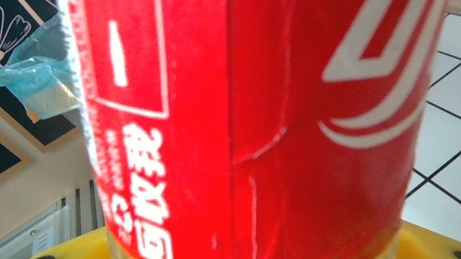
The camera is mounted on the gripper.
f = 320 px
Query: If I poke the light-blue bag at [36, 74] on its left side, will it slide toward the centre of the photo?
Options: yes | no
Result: yes
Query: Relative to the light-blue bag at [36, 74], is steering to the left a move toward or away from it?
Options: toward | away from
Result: toward
